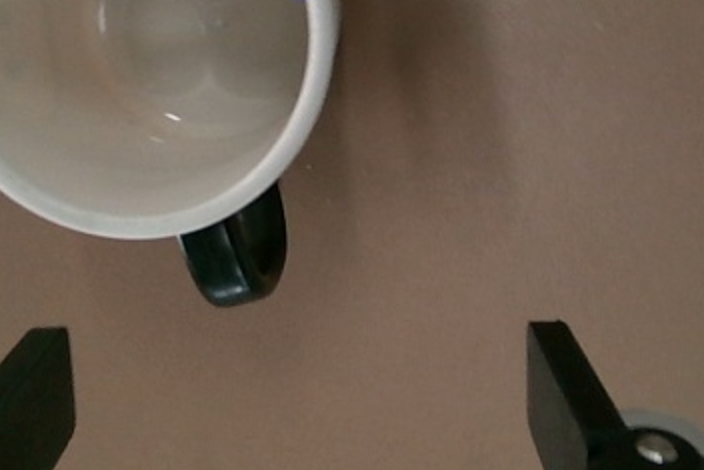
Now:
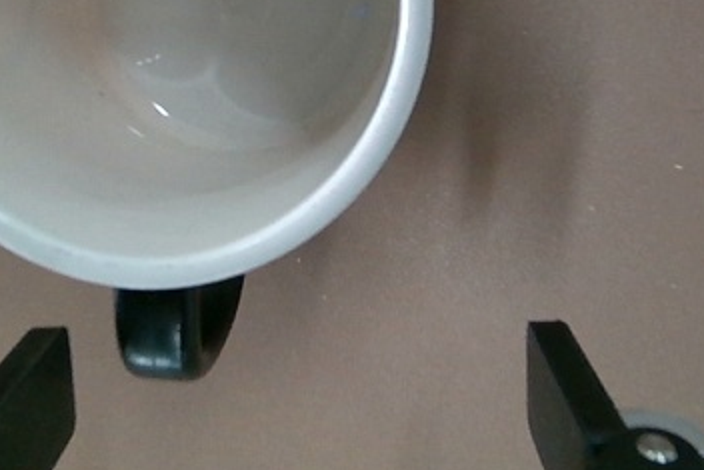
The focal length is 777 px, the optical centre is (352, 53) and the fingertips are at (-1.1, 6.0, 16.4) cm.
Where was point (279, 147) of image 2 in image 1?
[276, 119]
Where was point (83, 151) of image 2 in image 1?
[124, 156]
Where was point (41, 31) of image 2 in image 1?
[69, 85]
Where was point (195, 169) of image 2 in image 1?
[210, 152]
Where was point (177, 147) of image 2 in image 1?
[192, 142]
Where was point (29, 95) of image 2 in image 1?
[73, 129]
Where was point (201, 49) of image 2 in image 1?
[196, 63]
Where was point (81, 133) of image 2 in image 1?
[120, 145]
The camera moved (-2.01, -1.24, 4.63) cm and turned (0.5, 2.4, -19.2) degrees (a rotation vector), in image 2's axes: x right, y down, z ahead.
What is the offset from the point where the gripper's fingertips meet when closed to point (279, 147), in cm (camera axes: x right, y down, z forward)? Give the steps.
In image 1: (276, 119)
Lens distortion: small
Corrected for the turn = (276, 119) rotated by (-0.5, -2.4, 19.2) degrees = (225, 92)
Disparity in y = 92 − 147 = -55 px
Pixels from centre = 92 − 53 = 39 px
Depth = (focal length × move down − pixels from centre × move ahead) / disparity = (777 × (-1.24) − 39 × 4.63) / (-55) = (-963.48 − 180.57) / (-55) = -1144.05 / (-55) = 20.8 cm
Right of the camera = (x − centre x) × depth / focal length = (279 − 352) × 20.8 / 777 = -2.0 cm
Down from the camera = (y − centre y) × depth / focal length = (147 − 53) × 20.8 / 777 = 2.5 cm
Offset = (right, down, depth) − fingertips = (-2.0, 2.5, 20.8) − (-1.1, 6.0, 16.4) = (-0.9, -3.5, 4.4) cm
Would the fingertips close on that exact spot? no
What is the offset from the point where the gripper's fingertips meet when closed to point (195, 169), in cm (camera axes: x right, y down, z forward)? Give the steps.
In image 1: (210, 152)
Lens distortion: small
Corrected for the turn = (210, 152) rotated by (-0.5, -2.4, 19.2) degrees = (150, 102)
Disparity in y = 102 − 169 = -67 px
Pixels from centre = 102 − 53 = 49 px
Depth = (focal length × move down − pixels from centre × move ahead) / disparity = (777 × (-1.24) − 49 × 4.63) / (-67) = (-963.48 − 226.87) / (-67) = -1190.35 / (-67) = 17.8 cm
Right of the camera = (x − centre x) × depth / focal length = (195 − 352) × 17.8 / 777 = -3.6 cm
Down from the camera = (y − centre y) × depth / focal length = (169 − 53) × 17.8 / 777 = 2.7 cm
Offset = (right, down, depth) − fingertips = (-3.6, 2.7, 17.8) − (-1.1, 6.0, 16.4) = (-2.5, -3.3, 1.4) cm
Would the fingertips close on that exact spot? no
